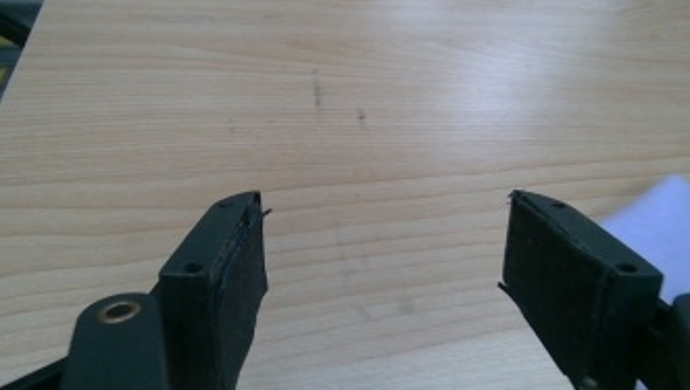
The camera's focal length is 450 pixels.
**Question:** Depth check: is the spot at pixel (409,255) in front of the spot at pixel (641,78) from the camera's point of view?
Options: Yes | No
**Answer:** Yes

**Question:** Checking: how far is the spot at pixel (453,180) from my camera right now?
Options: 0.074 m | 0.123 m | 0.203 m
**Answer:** 0.203 m

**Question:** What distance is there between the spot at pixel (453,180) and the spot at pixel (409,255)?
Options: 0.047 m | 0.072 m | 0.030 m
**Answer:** 0.047 m

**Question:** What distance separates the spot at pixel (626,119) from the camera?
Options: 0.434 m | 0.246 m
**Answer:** 0.246 m

